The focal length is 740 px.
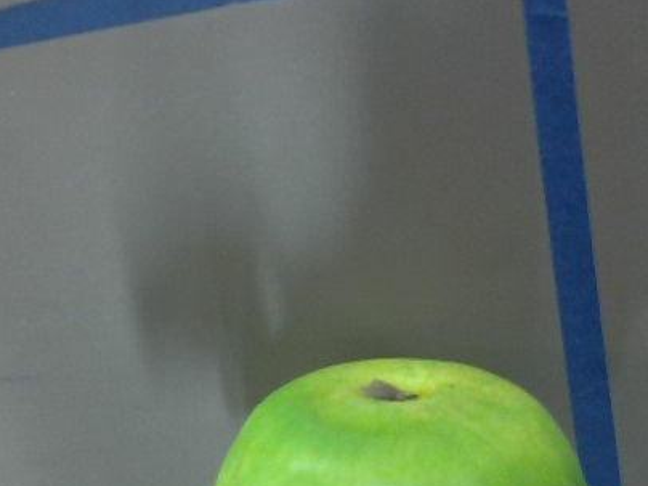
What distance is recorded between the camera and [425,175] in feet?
0.600

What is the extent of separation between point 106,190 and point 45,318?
3.8 centimetres

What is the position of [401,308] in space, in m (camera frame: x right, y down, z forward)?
(0.020, 0.017, 0.187)

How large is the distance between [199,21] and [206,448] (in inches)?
4.27

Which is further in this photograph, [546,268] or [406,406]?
[546,268]

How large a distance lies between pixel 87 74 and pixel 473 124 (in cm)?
9.2

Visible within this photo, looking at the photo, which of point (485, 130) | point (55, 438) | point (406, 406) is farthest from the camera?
point (55, 438)

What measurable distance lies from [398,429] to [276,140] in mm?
75

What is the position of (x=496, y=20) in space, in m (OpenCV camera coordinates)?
(0.039, -0.050, 0.167)

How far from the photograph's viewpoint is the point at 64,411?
199 millimetres

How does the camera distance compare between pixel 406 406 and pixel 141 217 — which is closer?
pixel 406 406

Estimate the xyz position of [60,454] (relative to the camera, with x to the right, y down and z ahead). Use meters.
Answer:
(-0.071, 0.057, 0.202)

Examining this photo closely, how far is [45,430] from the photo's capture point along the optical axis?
0.657ft

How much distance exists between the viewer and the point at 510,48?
17.0 cm

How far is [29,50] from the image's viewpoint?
0.579 ft

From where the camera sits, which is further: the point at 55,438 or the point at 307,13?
the point at 55,438

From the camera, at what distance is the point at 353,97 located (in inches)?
7.03

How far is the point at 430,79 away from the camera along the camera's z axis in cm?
17.7

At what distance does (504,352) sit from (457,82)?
0.067 metres

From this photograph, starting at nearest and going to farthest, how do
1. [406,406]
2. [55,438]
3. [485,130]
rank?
[406,406]
[485,130]
[55,438]

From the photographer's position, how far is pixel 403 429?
0.489ft

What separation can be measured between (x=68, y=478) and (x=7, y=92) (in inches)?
4.03

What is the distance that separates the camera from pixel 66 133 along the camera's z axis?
7.13 inches
